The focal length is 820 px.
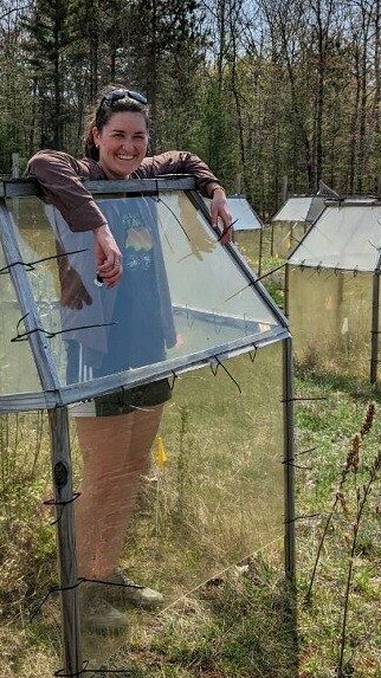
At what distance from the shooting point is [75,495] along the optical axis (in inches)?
107

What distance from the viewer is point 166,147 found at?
1331 inches

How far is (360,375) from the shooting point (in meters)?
8.56

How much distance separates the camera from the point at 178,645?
3.50m

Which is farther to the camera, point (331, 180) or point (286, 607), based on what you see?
point (331, 180)

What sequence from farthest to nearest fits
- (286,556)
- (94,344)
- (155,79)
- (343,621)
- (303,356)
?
(155,79)
(303,356)
(286,556)
(343,621)
(94,344)

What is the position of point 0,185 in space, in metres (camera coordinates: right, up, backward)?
(-0.68, 0.55, -2.89)

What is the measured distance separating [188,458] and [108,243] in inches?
46.0

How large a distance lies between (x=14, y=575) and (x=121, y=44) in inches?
1267

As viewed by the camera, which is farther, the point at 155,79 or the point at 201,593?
the point at 155,79

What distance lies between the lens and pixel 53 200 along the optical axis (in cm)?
291

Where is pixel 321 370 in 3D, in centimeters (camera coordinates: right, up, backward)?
(142, -35, -897)

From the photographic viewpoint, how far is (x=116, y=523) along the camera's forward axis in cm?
317

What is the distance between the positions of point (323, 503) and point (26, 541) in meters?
2.38

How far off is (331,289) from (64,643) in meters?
6.73

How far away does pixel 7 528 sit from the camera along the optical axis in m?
3.35

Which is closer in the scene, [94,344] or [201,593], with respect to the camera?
[94,344]

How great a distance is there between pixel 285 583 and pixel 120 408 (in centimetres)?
152

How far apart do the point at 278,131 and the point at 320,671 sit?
110 feet

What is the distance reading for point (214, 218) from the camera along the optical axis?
3.69 meters

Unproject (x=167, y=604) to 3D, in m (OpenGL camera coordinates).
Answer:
(-0.10, -1.11, -3.40)

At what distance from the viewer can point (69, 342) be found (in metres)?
2.88

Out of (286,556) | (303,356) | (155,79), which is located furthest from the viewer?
(155,79)
